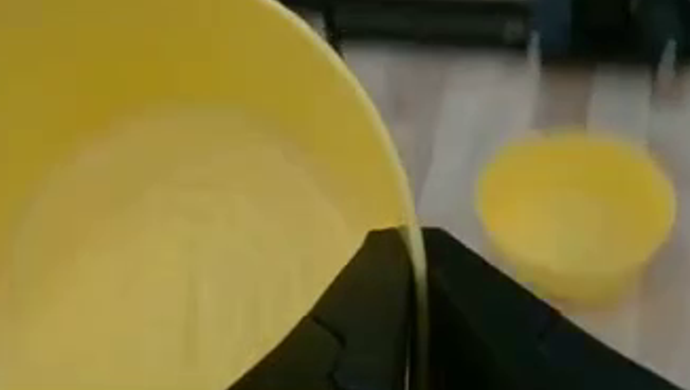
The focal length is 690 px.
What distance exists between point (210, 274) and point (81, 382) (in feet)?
0.115

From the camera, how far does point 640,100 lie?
1.762 feet

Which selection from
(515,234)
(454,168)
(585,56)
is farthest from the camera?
(585,56)

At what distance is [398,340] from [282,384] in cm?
1.5

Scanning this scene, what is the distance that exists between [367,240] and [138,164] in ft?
0.235

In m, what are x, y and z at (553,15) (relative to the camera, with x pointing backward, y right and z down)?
(-0.595, 0.185, -0.159)

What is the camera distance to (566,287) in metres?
0.406

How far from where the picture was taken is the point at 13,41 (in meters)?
0.134

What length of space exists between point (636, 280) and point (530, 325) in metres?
0.385

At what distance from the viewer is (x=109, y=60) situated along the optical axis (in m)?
0.141

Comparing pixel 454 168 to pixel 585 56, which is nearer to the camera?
pixel 454 168

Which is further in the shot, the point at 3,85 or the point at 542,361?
the point at 3,85

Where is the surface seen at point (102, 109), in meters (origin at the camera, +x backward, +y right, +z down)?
(-0.149, -0.053, -0.019)

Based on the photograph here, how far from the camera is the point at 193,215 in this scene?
0.148 meters

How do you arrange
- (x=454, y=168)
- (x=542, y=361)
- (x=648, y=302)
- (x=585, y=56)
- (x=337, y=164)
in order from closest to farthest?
(x=542, y=361) → (x=337, y=164) → (x=648, y=302) → (x=454, y=168) → (x=585, y=56)

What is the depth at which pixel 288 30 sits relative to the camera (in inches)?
4.62

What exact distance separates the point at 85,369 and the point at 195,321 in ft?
0.085

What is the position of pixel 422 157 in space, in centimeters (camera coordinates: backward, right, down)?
(-53.6, 6.0, -3.0)

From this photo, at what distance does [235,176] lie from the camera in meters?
0.146

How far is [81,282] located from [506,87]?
1.578 ft

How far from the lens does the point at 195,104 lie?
147 mm

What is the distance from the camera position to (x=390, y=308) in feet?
0.256
